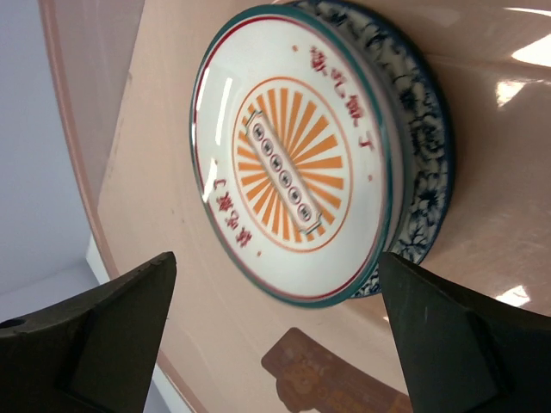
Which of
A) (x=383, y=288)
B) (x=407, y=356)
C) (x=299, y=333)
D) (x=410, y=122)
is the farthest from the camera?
(x=299, y=333)

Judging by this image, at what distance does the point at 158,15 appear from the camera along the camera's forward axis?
15.28 inches

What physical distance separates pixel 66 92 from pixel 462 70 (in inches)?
18.71

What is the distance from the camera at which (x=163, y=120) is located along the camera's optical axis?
44.9 cm

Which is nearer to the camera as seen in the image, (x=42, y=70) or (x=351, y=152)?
(x=351, y=152)

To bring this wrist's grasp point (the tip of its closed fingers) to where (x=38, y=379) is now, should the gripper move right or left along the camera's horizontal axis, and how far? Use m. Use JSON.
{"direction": "left", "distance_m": 0.045}

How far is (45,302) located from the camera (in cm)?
87.1

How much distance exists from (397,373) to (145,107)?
44.9 cm

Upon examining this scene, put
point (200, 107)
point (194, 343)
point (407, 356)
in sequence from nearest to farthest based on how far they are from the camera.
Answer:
1. point (407, 356)
2. point (200, 107)
3. point (194, 343)

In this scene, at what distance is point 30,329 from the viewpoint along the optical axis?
69 mm

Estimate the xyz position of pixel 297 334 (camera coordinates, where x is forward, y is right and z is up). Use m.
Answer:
(0.310, 0.016, -0.115)

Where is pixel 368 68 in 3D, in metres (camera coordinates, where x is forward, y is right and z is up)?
(0.186, 0.049, 0.078)

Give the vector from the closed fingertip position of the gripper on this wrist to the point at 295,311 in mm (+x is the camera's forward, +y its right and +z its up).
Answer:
(235, 20, -93)

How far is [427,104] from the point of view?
0.591 feet

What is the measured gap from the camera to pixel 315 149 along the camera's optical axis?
0.736ft

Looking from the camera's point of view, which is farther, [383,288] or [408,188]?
[408,188]

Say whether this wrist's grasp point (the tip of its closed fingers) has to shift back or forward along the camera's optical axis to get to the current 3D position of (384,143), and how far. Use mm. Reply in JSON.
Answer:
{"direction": "forward", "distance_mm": 40}

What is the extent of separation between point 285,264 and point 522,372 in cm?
20.9

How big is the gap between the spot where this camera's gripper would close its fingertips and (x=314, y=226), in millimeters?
97

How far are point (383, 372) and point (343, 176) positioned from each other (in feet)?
0.708

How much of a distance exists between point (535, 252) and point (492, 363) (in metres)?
0.179

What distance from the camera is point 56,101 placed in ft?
1.496

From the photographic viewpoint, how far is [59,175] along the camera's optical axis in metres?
0.587

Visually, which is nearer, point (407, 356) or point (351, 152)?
point (407, 356)

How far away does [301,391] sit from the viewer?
26.8 centimetres

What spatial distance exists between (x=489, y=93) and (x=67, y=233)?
2.760 feet

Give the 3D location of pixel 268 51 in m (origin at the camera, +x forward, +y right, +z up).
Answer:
(0.224, -0.008, 0.105)
